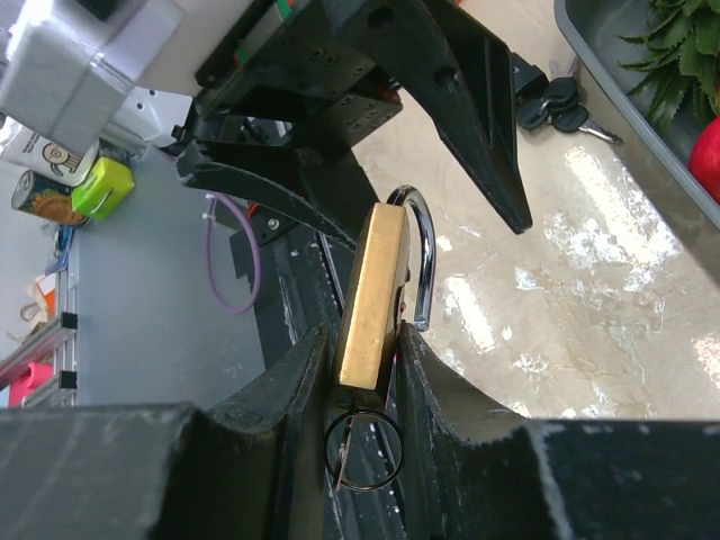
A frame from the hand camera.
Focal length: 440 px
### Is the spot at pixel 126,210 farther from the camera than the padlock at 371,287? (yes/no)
Yes

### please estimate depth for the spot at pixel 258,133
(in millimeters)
600 mm

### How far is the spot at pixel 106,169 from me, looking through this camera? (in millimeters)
737 mm

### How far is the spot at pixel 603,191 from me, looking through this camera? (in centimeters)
35.5 cm

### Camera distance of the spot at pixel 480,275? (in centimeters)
39.5 cm

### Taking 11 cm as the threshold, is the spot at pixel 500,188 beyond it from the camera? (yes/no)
Yes

